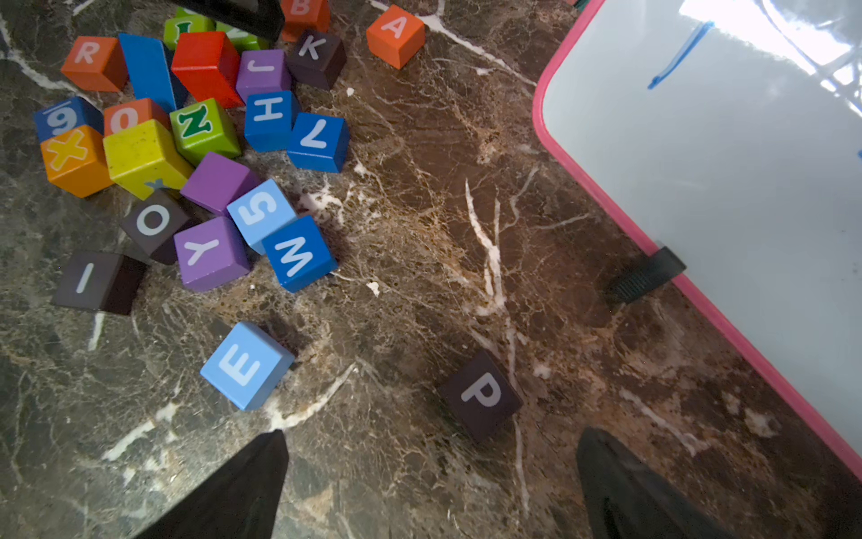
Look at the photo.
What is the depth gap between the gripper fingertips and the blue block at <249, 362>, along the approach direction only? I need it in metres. 0.052
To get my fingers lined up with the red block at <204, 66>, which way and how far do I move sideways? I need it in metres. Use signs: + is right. -0.137
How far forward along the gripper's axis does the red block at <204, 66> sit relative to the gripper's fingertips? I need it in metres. 0.154
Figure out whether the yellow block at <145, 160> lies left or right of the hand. left
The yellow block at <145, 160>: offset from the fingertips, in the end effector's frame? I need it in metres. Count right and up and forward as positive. (-0.155, 0.068, 0.110)
